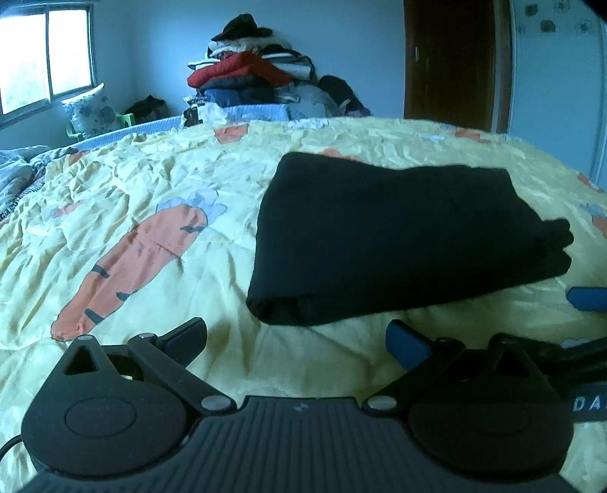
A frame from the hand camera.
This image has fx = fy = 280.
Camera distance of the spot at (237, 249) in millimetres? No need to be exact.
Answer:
225 millimeters
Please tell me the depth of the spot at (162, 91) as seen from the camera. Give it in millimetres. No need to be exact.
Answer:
2231 millimeters
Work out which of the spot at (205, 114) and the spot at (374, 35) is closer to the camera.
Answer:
the spot at (205, 114)
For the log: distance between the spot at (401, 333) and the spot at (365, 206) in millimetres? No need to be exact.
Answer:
127 millimeters
